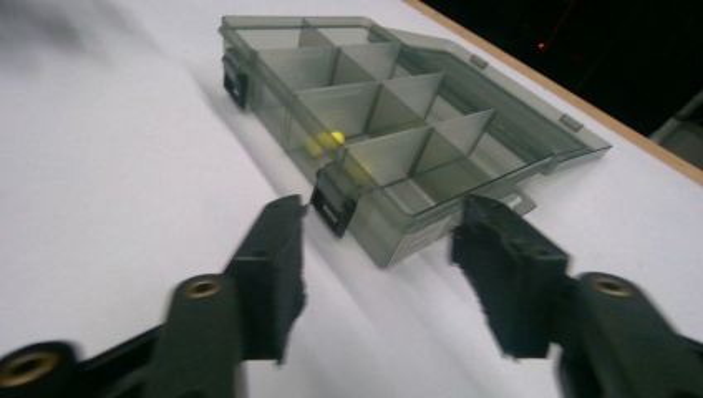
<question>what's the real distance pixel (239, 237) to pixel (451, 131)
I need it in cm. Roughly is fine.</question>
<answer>14</answer>
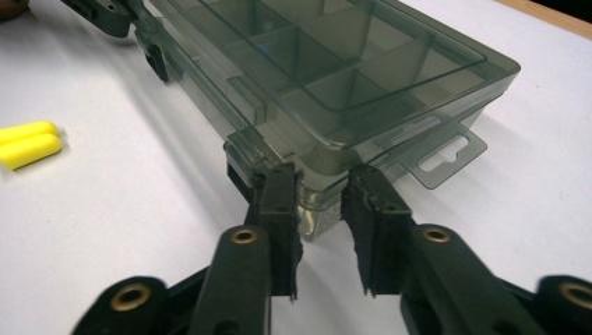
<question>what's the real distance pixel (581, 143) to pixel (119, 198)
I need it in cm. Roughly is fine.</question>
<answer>27</answer>
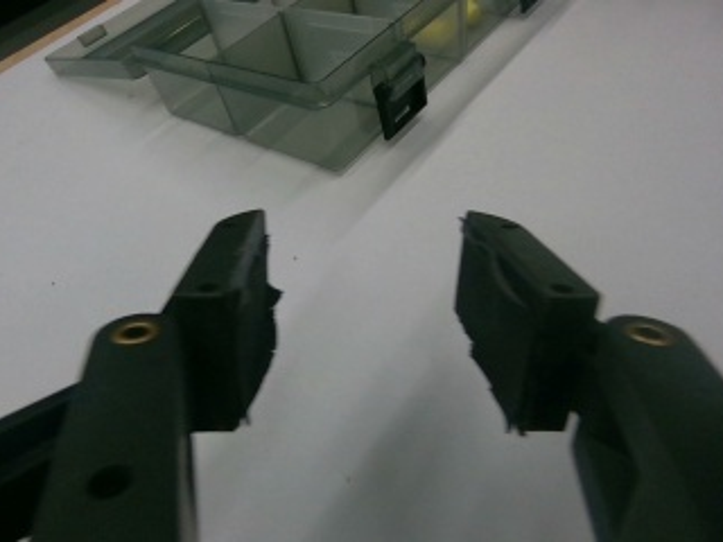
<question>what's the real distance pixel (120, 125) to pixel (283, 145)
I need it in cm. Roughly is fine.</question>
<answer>12</answer>
